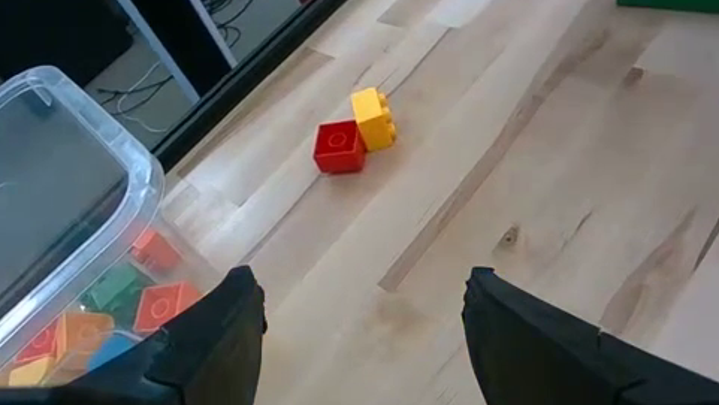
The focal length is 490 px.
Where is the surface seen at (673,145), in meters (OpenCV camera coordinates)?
(0.183, -0.033, 0.297)

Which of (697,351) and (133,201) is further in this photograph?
(697,351)

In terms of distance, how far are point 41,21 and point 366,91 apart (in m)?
2.35

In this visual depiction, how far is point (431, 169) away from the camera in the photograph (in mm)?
338

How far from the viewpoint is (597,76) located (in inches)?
13.49

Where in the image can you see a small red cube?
[340,145]

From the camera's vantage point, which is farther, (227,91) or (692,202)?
(227,91)

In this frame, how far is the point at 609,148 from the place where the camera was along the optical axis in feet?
1.01

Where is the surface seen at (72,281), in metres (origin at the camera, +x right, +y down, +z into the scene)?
(-0.104, 0.029, 0.166)

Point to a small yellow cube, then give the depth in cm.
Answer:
(371,120), 33.8 cm

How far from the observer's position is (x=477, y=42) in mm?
397

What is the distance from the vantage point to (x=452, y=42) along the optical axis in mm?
407

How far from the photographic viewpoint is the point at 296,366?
28.2cm

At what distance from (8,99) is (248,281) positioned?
0.896ft

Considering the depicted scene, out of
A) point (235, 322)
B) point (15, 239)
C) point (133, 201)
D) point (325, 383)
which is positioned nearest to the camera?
point (235, 322)

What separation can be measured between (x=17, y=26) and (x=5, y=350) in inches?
96.51

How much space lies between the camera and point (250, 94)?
0.45m

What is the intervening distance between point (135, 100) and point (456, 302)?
7.153 ft

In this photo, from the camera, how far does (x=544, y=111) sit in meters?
0.34
